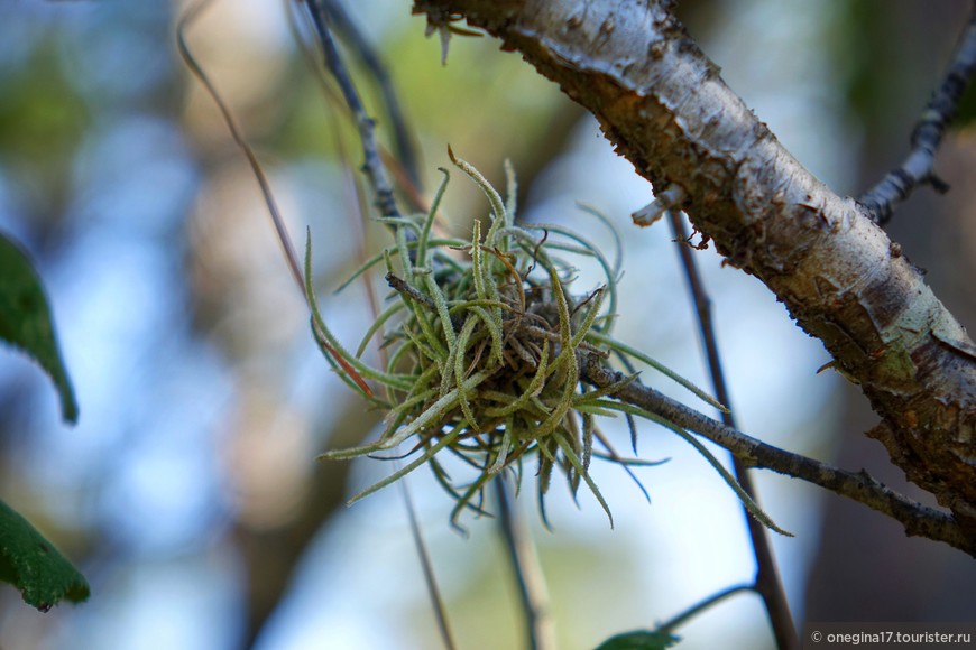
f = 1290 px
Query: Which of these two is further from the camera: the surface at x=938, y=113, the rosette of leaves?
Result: surface at x=938, y=113
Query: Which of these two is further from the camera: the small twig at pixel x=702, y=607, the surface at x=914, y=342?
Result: small twig at pixel x=702, y=607
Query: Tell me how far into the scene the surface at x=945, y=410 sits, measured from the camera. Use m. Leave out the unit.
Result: 0.262
